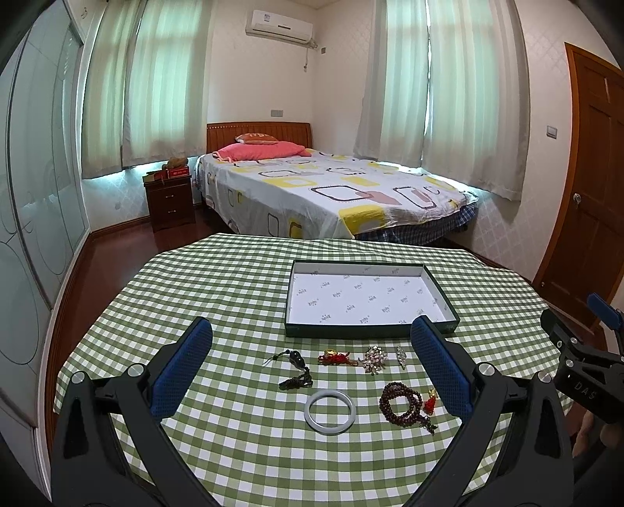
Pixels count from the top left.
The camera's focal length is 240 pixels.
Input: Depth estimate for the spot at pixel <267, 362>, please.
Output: Roughly 0.345 m
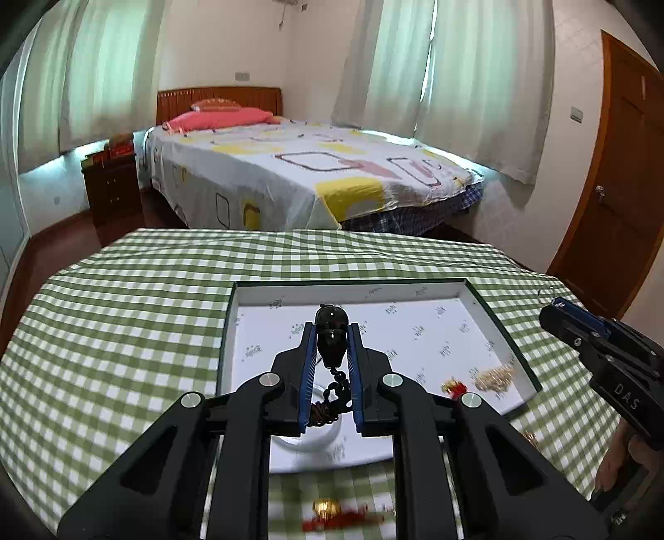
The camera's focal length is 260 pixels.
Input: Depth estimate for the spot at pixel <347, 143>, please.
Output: Roughly 1.162 m
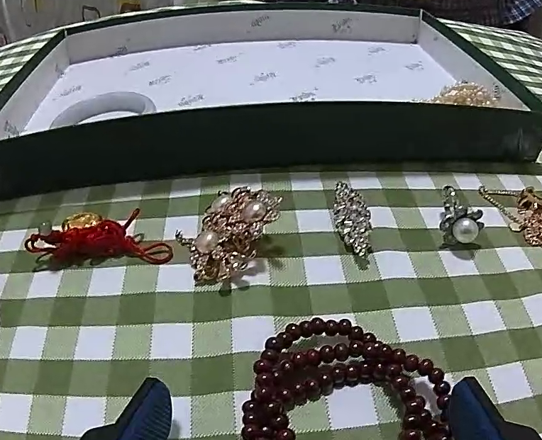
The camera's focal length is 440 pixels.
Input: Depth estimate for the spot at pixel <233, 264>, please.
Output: Roughly 0.162 m
